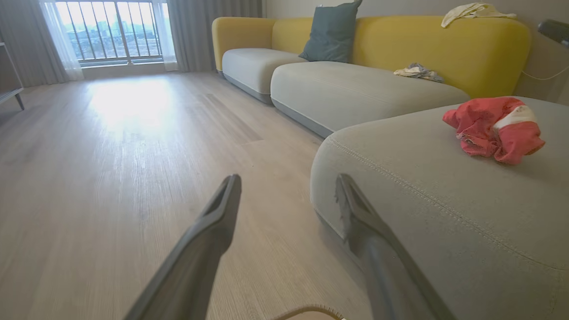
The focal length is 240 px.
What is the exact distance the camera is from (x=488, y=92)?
111.0 centimetres

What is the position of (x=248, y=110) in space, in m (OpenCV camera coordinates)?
(-0.278, -0.385, 1.881)

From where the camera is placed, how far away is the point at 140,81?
2825 mm

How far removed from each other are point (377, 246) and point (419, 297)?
1.8cm

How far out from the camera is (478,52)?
1.066 m

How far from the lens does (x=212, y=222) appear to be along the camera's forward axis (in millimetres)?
84

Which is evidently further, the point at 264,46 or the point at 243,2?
the point at 243,2

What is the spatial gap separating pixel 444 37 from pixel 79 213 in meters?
1.795

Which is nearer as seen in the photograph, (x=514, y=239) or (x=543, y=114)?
(x=514, y=239)

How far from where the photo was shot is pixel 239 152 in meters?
1.275

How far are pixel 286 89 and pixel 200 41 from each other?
2340 mm

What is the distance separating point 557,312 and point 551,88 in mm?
1351

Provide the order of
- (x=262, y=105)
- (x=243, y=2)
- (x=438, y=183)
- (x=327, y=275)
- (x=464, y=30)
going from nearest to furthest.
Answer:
(x=438, y=183) → (x=327, y=275) → (x=464, y=30) → (x=262, y=105) → (x=243, y=2)

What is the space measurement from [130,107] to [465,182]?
2.234 m

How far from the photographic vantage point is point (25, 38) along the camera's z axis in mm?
2403

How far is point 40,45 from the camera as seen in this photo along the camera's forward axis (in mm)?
2484

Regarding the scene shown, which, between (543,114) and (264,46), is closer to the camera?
(543,114)

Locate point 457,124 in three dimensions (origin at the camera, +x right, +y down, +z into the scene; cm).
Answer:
(35.8, -7.3, 47.9)

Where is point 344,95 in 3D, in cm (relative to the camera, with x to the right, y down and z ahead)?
(28.0, -30.4, 112.4)

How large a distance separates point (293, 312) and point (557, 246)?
15.74 inches

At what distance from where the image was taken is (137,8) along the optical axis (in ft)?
9.604

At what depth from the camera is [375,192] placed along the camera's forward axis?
488 mm

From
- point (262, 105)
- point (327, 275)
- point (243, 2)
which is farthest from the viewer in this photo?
point (243, 2)
